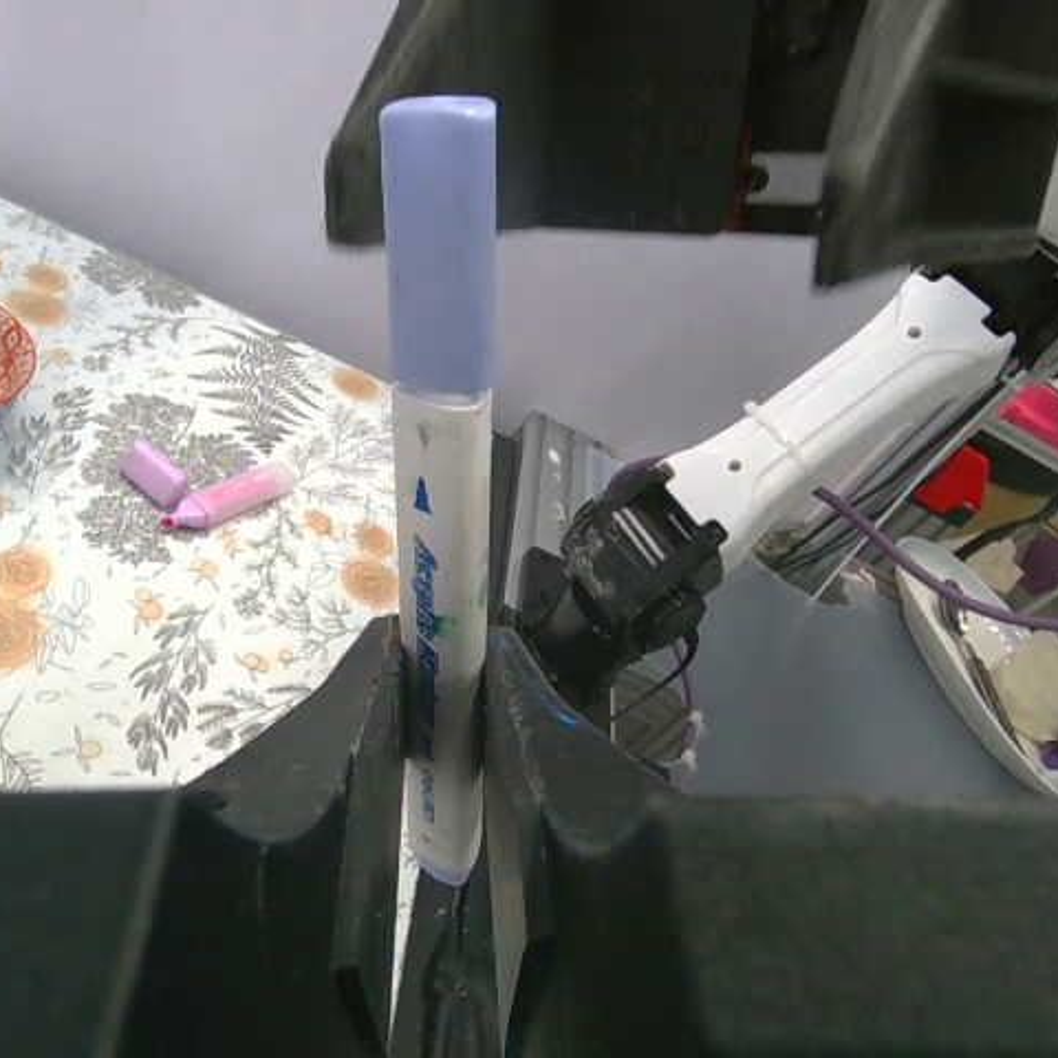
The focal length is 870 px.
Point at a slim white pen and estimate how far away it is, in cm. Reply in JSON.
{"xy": [437, 142], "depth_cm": 8.6}
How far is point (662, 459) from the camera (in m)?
0.494
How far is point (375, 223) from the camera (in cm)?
12.1
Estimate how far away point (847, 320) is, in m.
0.704
